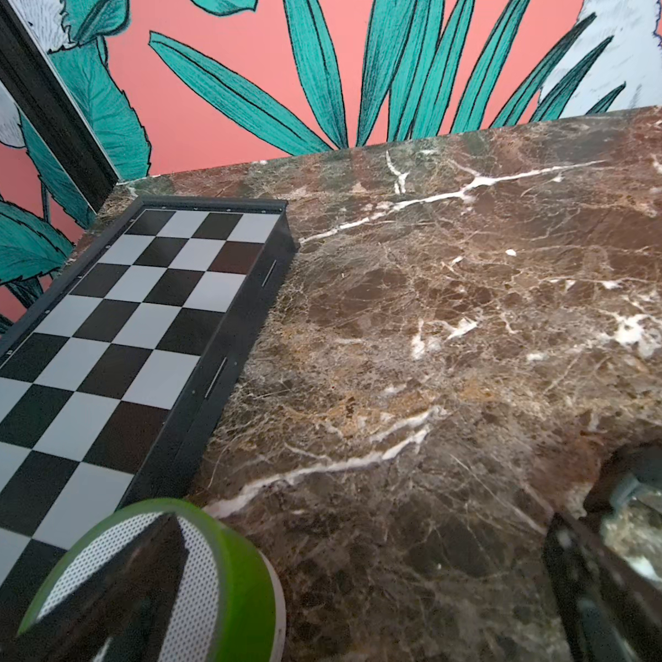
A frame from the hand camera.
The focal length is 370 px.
Fingertips: closer than 5 in to the marble? (yes/no)
Answer:
No
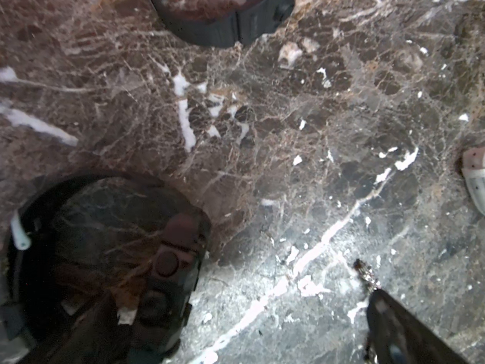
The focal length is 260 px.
Fingertips: closer than 8.9 in to the black wristwatch @ column 267, row 8? (yes/no)
Answer:
Yes
